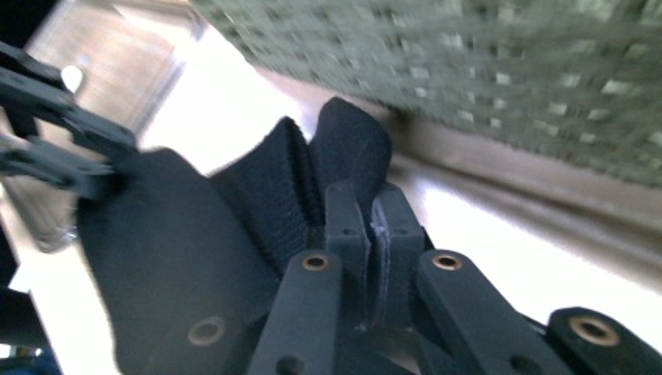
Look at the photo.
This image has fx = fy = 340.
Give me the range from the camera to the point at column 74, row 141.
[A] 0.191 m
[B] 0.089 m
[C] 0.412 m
A

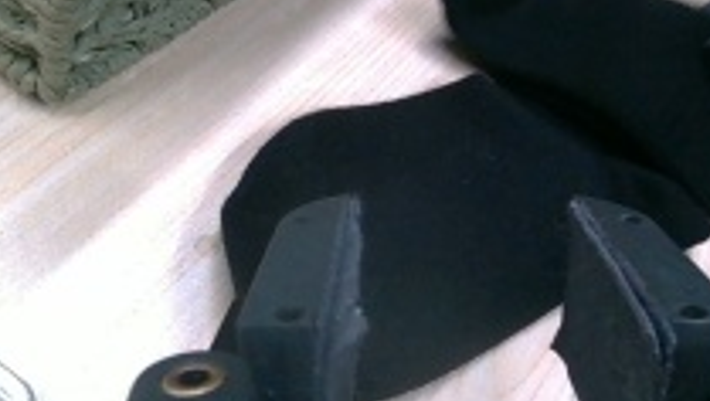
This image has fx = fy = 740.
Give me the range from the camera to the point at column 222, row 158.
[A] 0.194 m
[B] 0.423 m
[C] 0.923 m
A

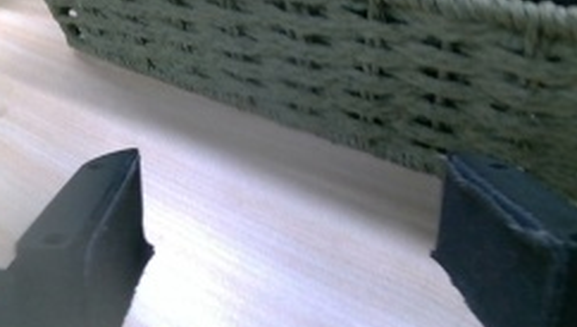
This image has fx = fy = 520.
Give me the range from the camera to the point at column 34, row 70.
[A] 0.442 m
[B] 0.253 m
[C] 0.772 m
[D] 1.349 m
B

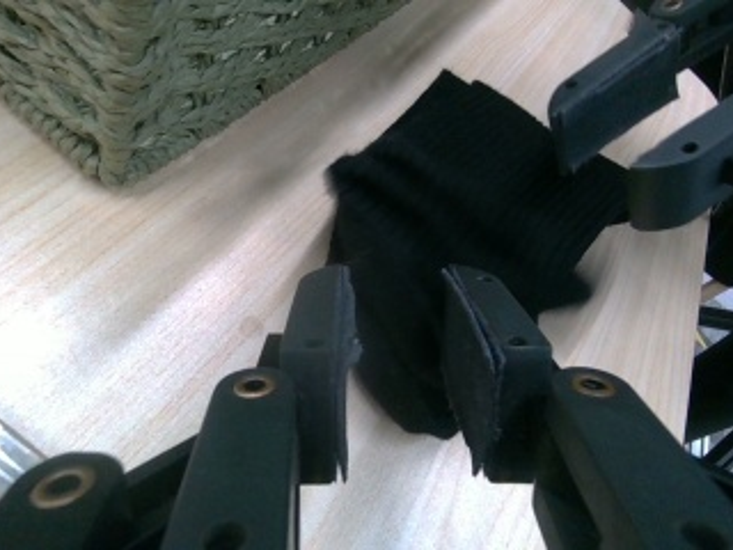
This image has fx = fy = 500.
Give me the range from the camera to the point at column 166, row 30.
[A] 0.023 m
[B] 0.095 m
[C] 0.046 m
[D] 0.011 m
B

